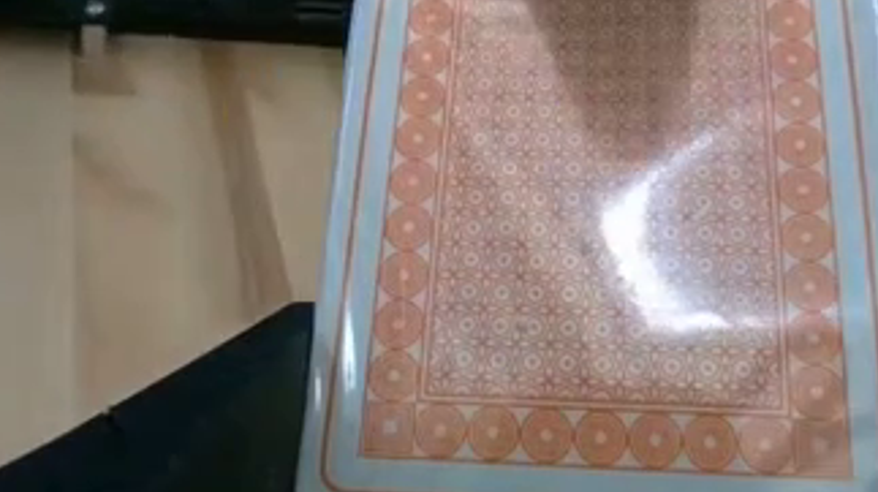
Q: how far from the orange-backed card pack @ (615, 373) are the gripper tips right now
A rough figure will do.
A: I'd put it at 2 centimetres.
